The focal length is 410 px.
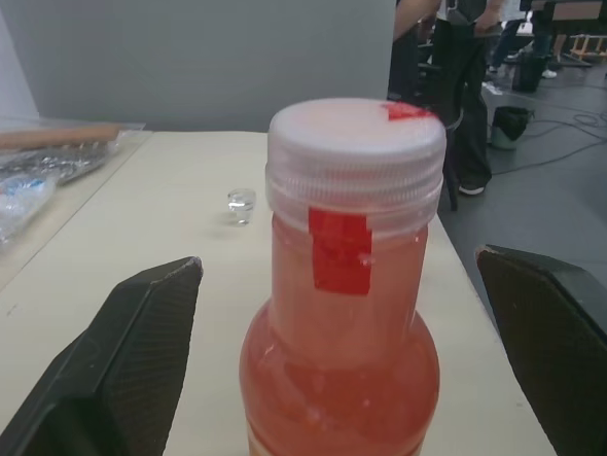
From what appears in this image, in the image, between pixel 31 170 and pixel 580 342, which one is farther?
pixel 31 170

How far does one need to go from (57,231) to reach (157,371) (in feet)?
1.300

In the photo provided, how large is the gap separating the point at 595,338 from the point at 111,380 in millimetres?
72

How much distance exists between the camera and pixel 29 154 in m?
0.484

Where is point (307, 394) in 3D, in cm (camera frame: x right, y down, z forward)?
(0.1, 4.2, 10.1)

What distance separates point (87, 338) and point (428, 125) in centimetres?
7.1

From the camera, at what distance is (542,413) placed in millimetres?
74

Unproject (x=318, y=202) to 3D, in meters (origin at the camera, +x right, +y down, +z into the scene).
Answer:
(0.003, -0.005, 0.072)

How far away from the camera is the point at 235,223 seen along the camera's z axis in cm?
40.9

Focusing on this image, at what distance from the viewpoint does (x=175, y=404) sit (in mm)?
76

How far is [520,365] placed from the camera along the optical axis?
8.1 cm

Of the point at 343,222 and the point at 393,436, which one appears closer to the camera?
the point at 343,222

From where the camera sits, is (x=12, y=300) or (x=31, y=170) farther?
(x=31, y=170)

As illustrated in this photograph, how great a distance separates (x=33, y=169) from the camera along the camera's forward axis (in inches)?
17.66

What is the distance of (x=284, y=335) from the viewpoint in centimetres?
10.5

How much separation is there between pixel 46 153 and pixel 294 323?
0.511 m

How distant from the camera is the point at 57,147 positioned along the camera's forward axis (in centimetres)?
51.2

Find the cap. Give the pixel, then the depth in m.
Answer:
[355, 146], 0.068 m
